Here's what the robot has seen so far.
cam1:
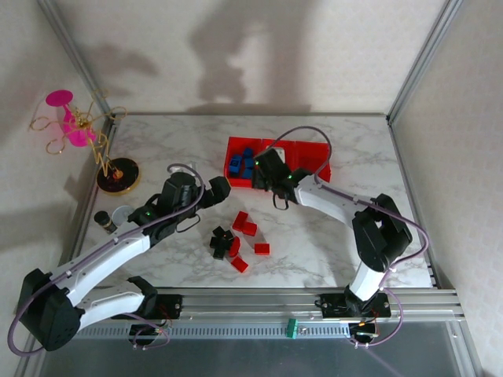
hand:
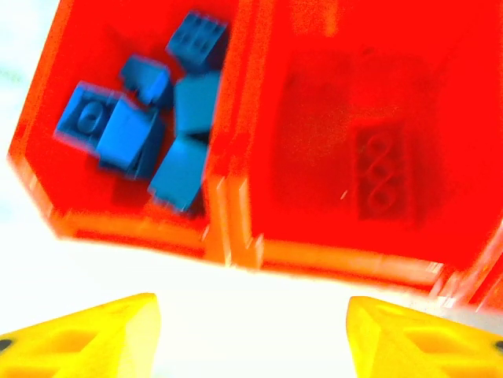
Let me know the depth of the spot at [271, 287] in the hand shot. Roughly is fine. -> The spot at [271, 287] in the hand shot lies at roughly 20 centimeters from the camera.
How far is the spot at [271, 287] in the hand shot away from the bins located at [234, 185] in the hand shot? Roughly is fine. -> The segment joining the spot at [271, 287] in the hand shot and the bins located at [234, 185] in the hand shot has a length of 9 centimeters.
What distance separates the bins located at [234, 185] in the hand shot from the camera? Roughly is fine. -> The distance from the camera to the bins located at [234, 185] in the hand shot is 14 centimeters.
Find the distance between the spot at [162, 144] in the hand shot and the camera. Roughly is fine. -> Along the camera's viewing axis, the spot at [162, 144] in the hand shot is 23 centimeters out.
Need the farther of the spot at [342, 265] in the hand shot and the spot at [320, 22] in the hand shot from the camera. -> As for the spot at [342, 265] in the hand shot and the spot at [320, 22] in the hand shot, the farther away is the spot at [320, 22] in the hand shot.
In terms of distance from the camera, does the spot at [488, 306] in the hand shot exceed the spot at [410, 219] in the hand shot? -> No.
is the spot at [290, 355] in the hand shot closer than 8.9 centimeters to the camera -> No.
